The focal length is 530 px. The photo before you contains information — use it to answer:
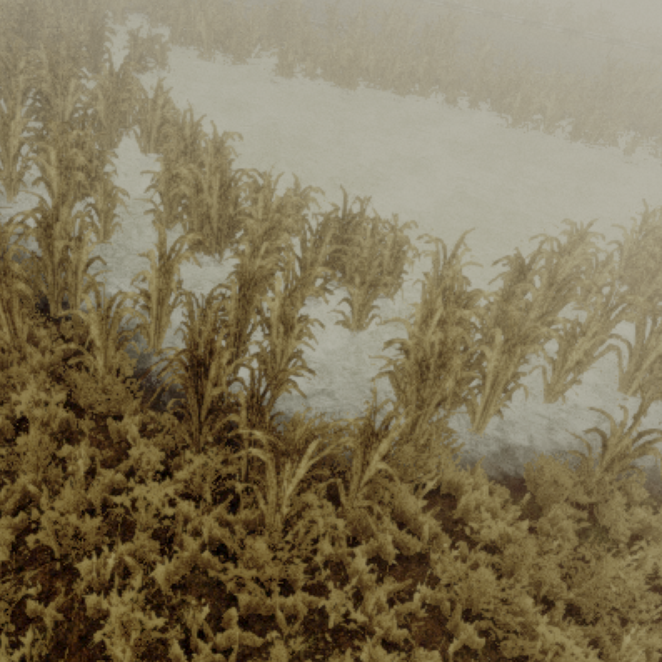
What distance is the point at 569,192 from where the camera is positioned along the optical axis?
14273mm

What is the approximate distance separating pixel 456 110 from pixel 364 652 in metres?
17.3

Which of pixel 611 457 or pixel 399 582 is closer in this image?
pixel 399 582

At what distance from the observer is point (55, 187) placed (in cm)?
729

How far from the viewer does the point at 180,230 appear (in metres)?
9.39

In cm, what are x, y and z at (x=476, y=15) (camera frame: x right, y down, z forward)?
(785, -1718, 2763)

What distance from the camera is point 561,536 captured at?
577cm

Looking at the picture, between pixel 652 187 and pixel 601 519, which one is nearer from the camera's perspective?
pixel 601 519

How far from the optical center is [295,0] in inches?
698

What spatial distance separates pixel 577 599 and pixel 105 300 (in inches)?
214

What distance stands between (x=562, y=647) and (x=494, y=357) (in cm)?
270

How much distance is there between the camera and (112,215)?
26.2 ft

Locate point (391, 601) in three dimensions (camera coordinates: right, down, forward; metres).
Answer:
(0.53, 2.38, 5.08)

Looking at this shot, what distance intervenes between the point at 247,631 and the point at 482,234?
9.33 metres

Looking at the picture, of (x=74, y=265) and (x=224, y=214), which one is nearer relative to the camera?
(x=74, y=265)

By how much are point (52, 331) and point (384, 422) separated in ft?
14.6

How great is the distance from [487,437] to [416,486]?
1357 mm

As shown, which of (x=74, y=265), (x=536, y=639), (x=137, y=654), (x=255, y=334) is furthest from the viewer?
(x=255, y=334)

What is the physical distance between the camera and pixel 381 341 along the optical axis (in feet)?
26.9

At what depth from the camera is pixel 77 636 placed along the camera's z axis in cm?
442

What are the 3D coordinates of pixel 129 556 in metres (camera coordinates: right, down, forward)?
(-1.77, 1.93, 4.81)

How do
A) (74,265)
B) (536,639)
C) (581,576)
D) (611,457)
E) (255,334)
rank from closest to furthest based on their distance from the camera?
(536,639) < (581,576) < (611,457) < (74,265) < (255,334)

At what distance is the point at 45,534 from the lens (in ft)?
14.6
